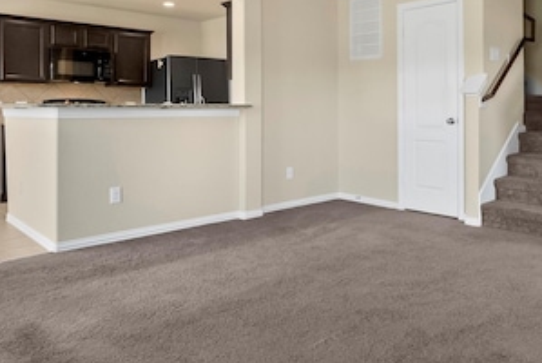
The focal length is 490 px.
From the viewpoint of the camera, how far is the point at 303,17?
17.3 ft

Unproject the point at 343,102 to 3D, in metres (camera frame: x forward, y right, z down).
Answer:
(5.70, 0.88, -0.95)

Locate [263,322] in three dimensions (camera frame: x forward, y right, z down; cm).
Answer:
(263, -2, 69)

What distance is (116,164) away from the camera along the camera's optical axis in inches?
167

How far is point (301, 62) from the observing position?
533cm

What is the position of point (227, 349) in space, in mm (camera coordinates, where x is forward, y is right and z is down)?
(2367, -176, 734)

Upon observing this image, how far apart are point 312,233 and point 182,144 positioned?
4.71 ft

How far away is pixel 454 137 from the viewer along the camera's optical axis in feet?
15.2

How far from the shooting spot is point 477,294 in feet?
9.25

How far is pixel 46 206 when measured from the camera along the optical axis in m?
4.20

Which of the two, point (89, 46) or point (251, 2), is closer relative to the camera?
point (251, 2)

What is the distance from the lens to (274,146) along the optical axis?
5.24 meters

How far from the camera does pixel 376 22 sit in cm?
522

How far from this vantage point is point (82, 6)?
695 centimetres

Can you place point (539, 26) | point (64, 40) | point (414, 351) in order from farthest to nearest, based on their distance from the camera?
point (64, 40) > point (539, 26) > point (414, 351)

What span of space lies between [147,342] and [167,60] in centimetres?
515

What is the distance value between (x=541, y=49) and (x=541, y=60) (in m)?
0.13

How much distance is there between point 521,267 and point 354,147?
8.87 feet

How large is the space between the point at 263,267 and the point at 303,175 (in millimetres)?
2188

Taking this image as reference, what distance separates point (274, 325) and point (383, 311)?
23.0 inches

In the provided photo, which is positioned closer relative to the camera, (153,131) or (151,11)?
(153,131)

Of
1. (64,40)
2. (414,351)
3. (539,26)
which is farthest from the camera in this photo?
(64,40)

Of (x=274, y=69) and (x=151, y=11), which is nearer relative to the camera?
(x=274, y=69)
